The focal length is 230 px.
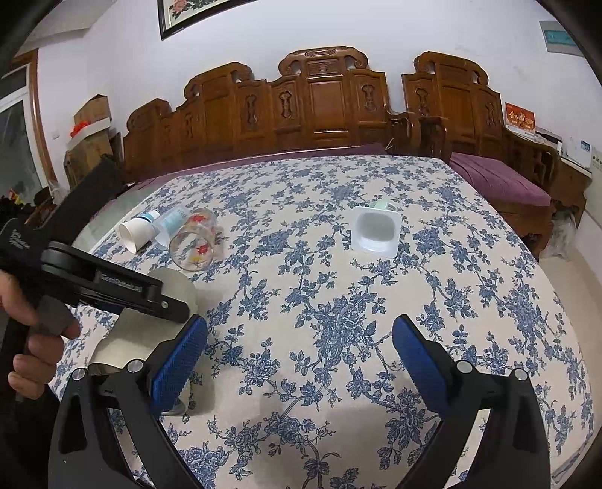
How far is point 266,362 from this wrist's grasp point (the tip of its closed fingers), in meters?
0.095

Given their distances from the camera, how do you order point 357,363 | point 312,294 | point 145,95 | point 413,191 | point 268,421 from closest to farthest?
point 268,421
point 357,363
point 312,294
point 413,191
point 145,95

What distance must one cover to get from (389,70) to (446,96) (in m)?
0.367

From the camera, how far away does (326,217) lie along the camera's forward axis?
378mm

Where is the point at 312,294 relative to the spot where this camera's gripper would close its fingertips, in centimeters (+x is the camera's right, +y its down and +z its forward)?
(1.3, 0.9, 12.4)

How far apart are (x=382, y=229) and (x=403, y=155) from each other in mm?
699

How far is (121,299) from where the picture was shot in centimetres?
10.5

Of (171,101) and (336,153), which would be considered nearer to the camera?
(336,153)

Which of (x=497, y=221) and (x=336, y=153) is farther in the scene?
(x=336, y=153)

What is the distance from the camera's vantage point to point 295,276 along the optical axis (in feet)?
0.920

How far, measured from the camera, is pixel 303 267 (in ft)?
0.954

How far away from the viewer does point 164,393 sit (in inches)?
2.51

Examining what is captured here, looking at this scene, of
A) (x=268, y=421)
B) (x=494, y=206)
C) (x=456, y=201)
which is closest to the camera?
(x=268, y=421)

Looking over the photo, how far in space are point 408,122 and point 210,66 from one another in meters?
1.342

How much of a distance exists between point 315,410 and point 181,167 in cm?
173.7

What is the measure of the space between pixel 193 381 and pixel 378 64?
1.539 meters

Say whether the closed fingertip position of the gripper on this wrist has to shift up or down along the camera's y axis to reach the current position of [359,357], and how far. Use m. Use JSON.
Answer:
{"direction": "down", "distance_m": 0.055}

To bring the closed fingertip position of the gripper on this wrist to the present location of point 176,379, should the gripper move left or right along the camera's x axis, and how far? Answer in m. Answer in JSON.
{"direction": "left", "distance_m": 0.051}

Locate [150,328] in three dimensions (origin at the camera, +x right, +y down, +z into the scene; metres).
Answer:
(-0.123, 0.062, 0.156)

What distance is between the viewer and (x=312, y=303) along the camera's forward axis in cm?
24.3

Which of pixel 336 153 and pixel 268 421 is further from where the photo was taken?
pixel 336 153

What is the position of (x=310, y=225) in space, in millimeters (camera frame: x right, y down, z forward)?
(17, -45, 367)

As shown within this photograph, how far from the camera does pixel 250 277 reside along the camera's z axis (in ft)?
0.947

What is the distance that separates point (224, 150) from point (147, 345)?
4.780 ft

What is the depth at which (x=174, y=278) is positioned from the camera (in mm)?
203

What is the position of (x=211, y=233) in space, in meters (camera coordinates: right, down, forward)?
(-0.130, -0.030, 0.323)

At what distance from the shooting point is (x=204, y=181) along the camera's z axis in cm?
67.6
